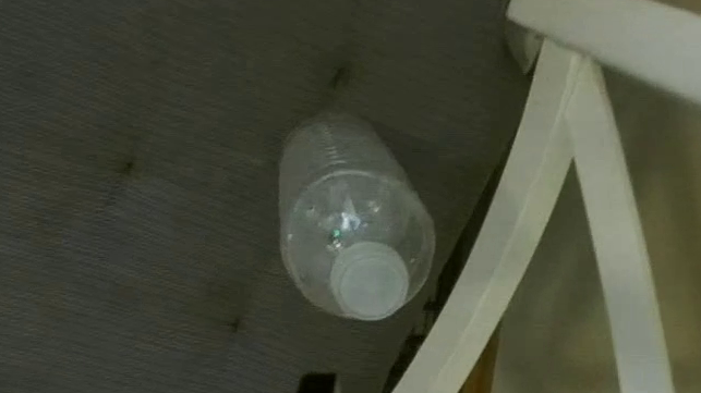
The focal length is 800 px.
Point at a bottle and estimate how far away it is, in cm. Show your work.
Position in the image: (357, 222)
Edge pixels: (282, 257), (408, 182)
Size in the image = sqrt((408 - 282)^2 + (257 - 182)^2) = 147 px
True size ≈ 5.9 cm
Depth = focal length * true size / size in the image = 800 * 5.9 / 147 = 32.1 cm
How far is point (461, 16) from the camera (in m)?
0.45
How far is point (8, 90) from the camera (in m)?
0.41
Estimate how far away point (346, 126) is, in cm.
43.0
